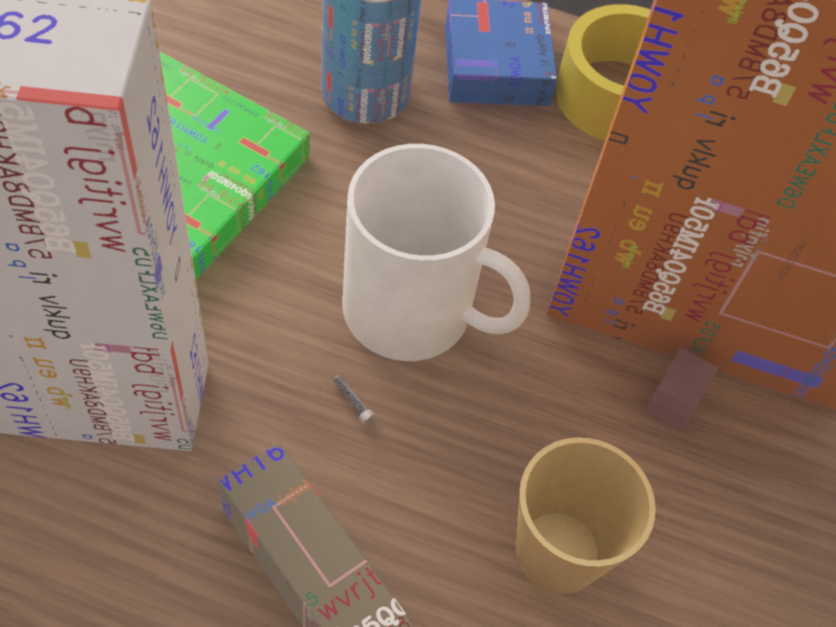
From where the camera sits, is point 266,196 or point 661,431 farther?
point 266,196

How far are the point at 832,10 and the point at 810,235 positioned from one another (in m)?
0.14

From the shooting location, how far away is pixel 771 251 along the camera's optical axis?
59.0 cm

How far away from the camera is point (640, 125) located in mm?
547

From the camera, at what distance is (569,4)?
2.02 metres

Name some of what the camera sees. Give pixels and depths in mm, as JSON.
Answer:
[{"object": "mug", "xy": [422, 222], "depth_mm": 689}, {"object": "box", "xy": [500, 52], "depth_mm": 793}]

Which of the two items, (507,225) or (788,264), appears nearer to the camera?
(788,264)

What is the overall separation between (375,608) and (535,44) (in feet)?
1.46

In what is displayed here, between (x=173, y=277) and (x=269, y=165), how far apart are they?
0.707ft

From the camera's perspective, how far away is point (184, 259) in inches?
21.59

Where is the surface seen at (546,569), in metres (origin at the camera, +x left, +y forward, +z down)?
(-0.068, 0.569, 0.135)

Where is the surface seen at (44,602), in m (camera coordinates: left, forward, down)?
(0.201, 0.580, 0.156)

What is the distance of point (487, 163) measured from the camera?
774 mm

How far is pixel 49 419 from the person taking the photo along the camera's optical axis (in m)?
0.61

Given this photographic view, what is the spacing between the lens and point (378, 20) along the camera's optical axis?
69.6 centimetres

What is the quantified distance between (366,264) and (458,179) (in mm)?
80

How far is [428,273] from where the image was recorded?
0.60 metres

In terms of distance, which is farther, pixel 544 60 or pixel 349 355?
pixel 544 60
